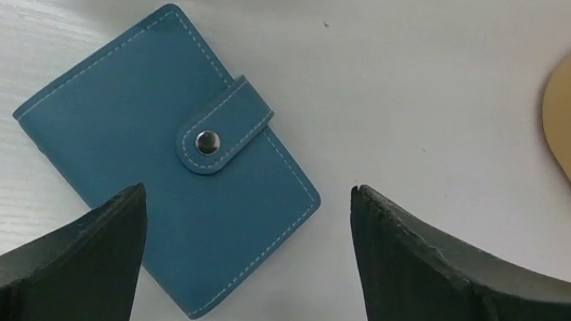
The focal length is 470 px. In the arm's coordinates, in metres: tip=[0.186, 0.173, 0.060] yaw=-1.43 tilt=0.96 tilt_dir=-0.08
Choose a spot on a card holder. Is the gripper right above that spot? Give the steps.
Card holder: at (145, 118)
Spot straight below the gripper: (220, 186)
Gap right in the image ≈ -0.029 m
Gap up in the image ≈ 0.026 m
Image right, in the arm's axes = (cos(yaw), sin(yaw)) = (cos(-1.43), sin(-1.43)) = (0.140, -0.990)
Image up, in the arm's axes = (-sin(yaw), cos(yaw)) = (0.990, 0.140)
Move = gap right · image right + gap up · image up = -0.029 · (0.140, -0.990) + 0.026 · (0.990, 0.140) = (0.022, 0.032) m
Goal = tip + move = (0.186, 0.173) + (0.022, 0.032) = (0.208, 0.205) m
Distance to move = √(0.022² + 0.032²) = 0.039 m
Lined up (within 0.02 m)? 0.039 ≥ 0.02, so no
